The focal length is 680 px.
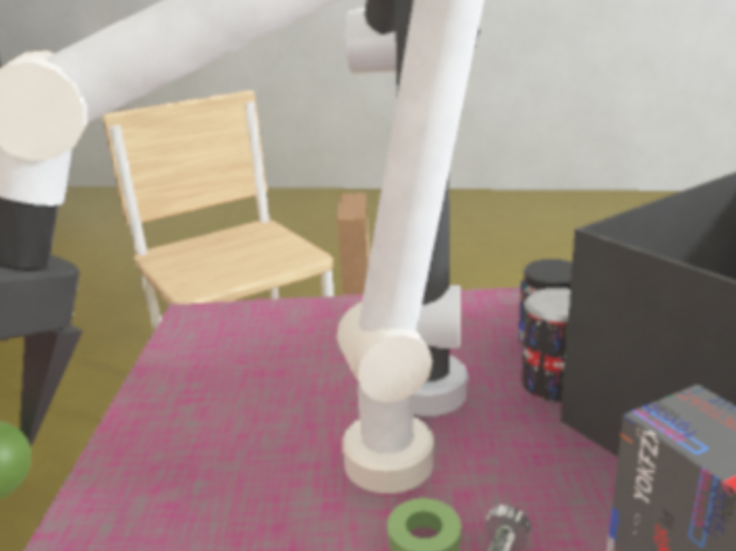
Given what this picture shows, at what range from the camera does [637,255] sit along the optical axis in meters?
0.592

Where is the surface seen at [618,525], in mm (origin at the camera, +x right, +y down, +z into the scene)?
(153, 153, 421)

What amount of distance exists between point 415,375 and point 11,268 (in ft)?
1.112

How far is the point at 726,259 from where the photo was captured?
2.667ft

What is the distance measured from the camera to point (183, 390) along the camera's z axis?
0.828 m

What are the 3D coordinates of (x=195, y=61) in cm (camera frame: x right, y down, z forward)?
(-12.5, -15.5, 49.3)

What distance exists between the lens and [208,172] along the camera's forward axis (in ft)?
6.360

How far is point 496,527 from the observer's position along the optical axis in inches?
22.65

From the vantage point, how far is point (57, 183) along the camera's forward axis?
1.658ft

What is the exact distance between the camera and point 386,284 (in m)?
0.581

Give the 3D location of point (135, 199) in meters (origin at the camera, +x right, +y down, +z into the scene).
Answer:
(-0.636, -0.206, 1.851)

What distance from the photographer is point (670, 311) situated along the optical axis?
58.0cm

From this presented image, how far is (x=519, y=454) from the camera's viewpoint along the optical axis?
0.690 m
